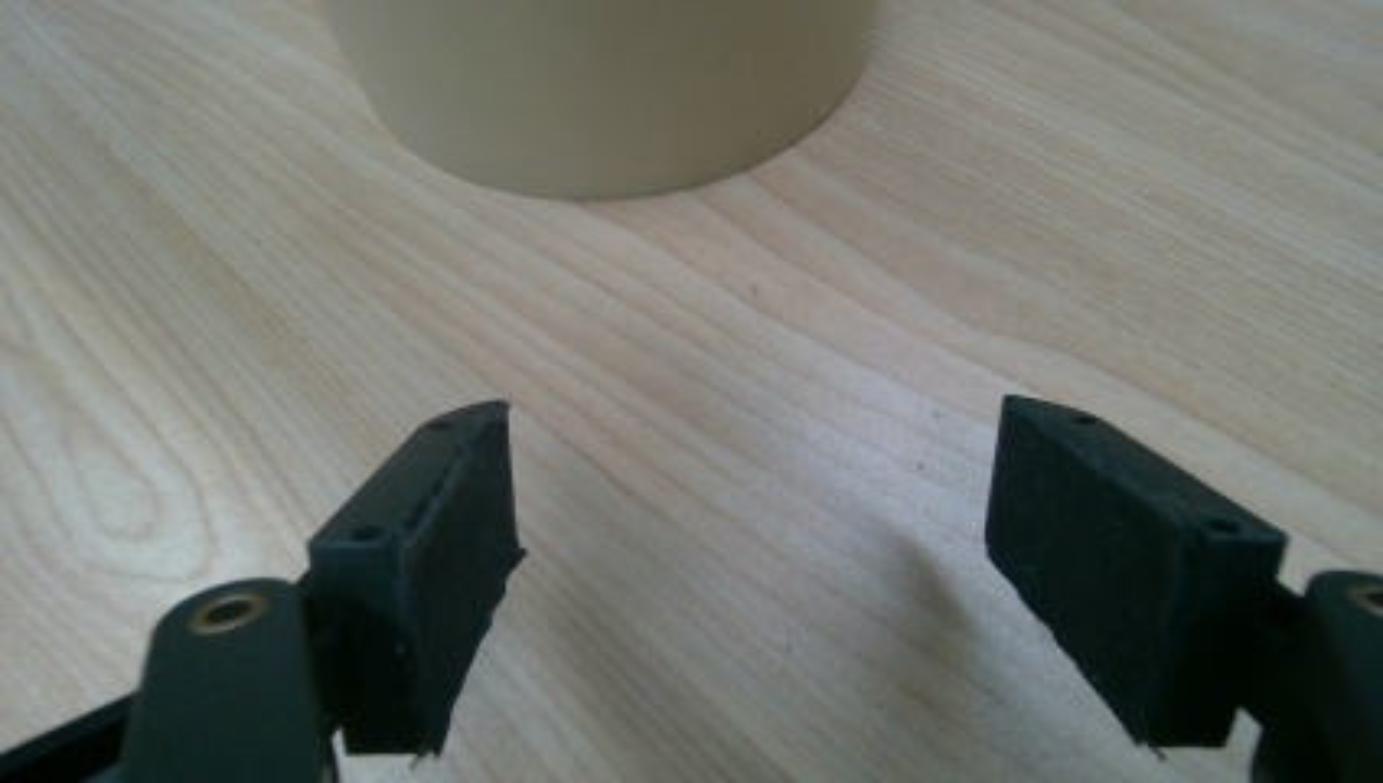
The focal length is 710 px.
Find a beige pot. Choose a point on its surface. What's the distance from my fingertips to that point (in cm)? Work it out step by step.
Where the fingertips would meet: at (746, 432), depth ≈ 11.2 cm
Beige pot: at (569, 99), depth ≈ 13.2 cm
Forward = object depth - fingertip depth = 13.2 - 11.2 = 2.0 cm
Right of the fingertips ≈ -3.1 cm
Down from the fingertips ≈ -6.1 cm
Distance = √(forward² + right² + down²) = √(2.0² + (-3.1)² + (-6.1)²) = 7.1 cm
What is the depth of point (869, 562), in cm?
11.6
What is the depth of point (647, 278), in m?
0.145
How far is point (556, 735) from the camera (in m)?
0.105
